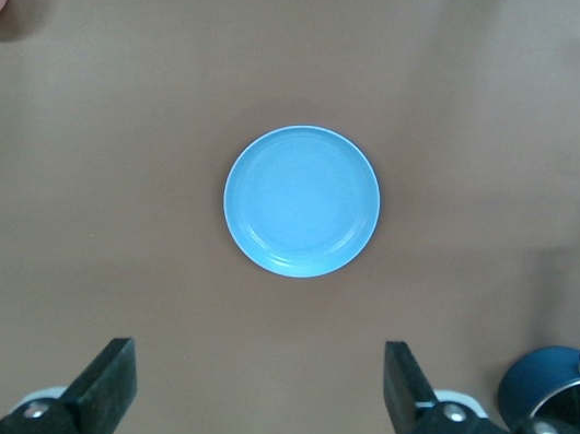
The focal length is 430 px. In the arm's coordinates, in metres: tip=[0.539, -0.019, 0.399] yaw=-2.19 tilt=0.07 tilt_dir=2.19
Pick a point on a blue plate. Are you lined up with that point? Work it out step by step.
Blue plate: pixel (302, 187)
Going straight down, the gripper lands at: (287, 188)
Error right in the picture ~ 0.020 m
Error up in the picture ~ 0.002 m
Picture right, in the arm's axes = (cos(yaw), sin(yaw)) = (cos(-2.19), sin(-2.19)) = (-0.580, -0.814)
Picture up, in the arm's axes = (-sin(yaw), cos(yaw)) = (0.814, -0.580)
Move = error right * picture right + error up * picture up = 0.020 * (-0.580, -0.814) + 0.002 * (0.814, -0.580) = (-0.010, -0.017) m
Goal = tip + move = (0.539, -0.019) + (-0.010, -0.017) = (0.529, -0.036) m
Length of the move = sqrt((-0.010)**2 + (-0.017)**2) = 0.01972 m
Lined up (within 0.02 m)? 0.01972 < 0.02, so yes
